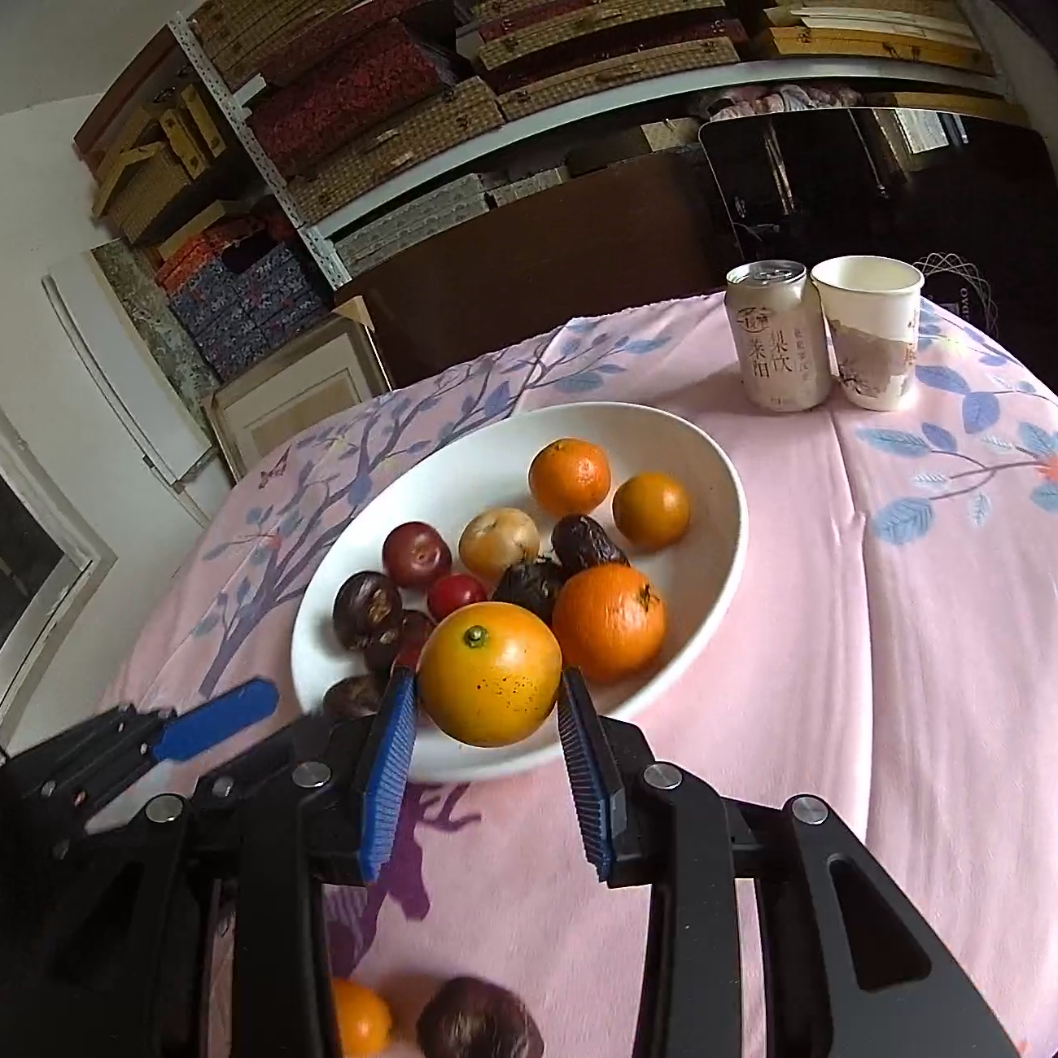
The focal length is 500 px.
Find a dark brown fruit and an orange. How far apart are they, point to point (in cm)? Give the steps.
Dark brown fruit: pixel (365, 604), depth ≈ 25.7 cm
Orange: pixel (609, 618), depth ≈ 17.7 cm
Difference in the image plane ≈ 10.8 cm
Depth difference = 25.7 - 17.7 = 8.0 cm
Total distance = √(difference in the image plane² + depth difference²) = √(10.8² + 8.0²) = 13.4 cm
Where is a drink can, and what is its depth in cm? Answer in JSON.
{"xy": [777, 325], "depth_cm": 23.5}
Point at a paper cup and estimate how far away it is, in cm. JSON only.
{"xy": [867, 295], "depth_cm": 18.2}
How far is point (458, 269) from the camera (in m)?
1.000
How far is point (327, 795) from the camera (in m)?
0.071
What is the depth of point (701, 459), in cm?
23.8
